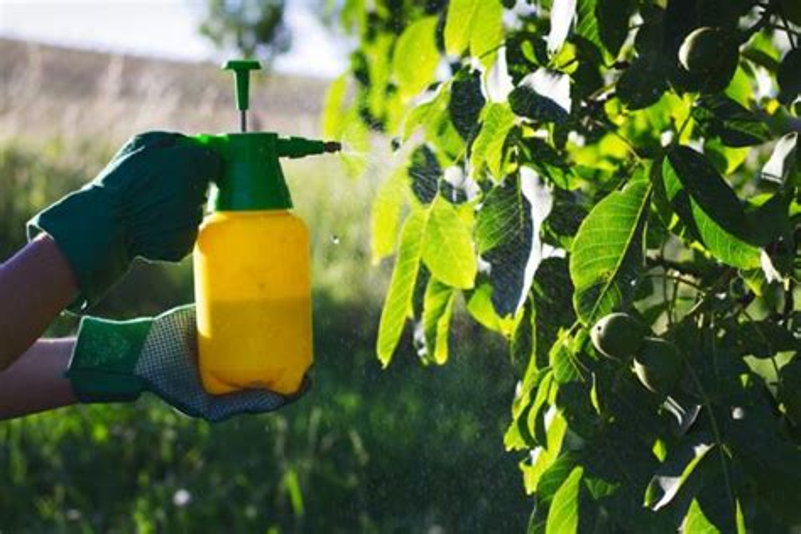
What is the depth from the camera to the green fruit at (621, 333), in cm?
162.9
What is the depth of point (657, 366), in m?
1.64
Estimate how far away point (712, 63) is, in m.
1.67
